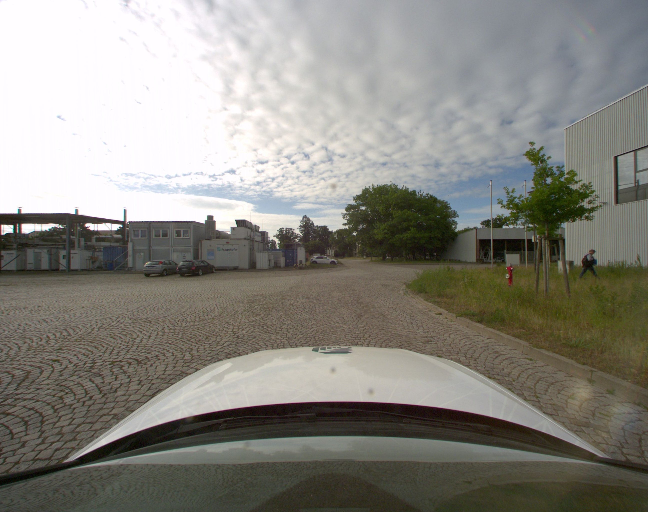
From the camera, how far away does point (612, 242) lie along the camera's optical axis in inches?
839

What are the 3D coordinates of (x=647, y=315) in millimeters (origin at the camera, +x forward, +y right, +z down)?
(5388, 7080, 1328)

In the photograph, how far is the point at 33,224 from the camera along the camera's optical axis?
3246 centimetres

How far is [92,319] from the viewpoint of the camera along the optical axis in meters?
5.79

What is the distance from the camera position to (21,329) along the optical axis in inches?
199

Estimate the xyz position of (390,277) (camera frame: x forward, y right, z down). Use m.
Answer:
(18.58, 4.77, 1.71)

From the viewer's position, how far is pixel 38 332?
15.8ft

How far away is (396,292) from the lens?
1128 cm

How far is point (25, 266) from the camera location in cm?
3140

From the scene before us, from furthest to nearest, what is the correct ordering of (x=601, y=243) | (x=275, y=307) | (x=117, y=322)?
(x=601, y=243) → (x=275, y=307) → (x=117, y=322)

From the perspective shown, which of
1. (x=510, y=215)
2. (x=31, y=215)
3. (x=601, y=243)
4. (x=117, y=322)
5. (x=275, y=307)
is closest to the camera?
(x=117, y=322)

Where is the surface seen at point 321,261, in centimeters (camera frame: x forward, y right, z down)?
(3958, -123, 115)

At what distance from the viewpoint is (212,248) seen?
28719 millimetres

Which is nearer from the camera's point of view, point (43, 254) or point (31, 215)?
point (31, 215)

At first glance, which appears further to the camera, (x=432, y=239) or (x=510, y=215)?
(x=432, y=239)

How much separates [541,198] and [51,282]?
30931 millimetres

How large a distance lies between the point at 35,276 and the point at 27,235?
18881 millimetres

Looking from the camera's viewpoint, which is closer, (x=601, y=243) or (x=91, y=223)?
(x=601, y=243)

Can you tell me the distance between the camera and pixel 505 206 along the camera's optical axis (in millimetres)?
8580

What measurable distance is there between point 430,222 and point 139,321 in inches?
1626

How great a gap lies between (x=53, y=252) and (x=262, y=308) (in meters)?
40.9

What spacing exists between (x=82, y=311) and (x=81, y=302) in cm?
184

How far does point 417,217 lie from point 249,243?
28229 millimetres
